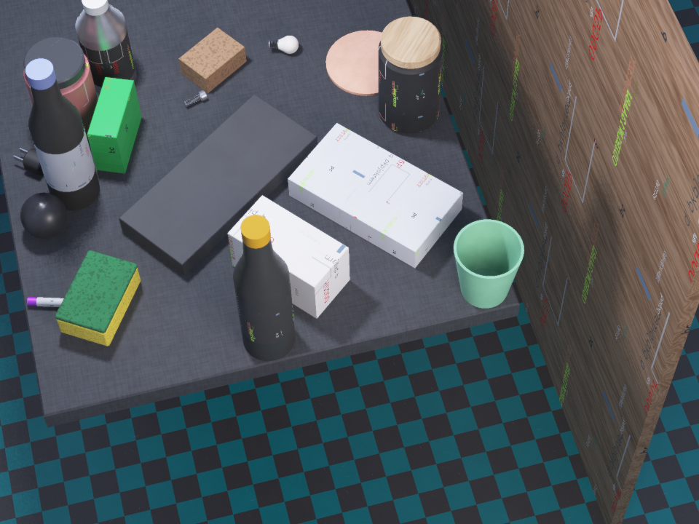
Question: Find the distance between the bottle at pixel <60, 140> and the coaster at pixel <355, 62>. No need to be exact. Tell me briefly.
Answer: Roughly 0.4m in a straight line.

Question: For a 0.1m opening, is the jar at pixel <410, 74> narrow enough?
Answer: Yes.

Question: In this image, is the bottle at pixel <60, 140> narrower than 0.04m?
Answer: No.

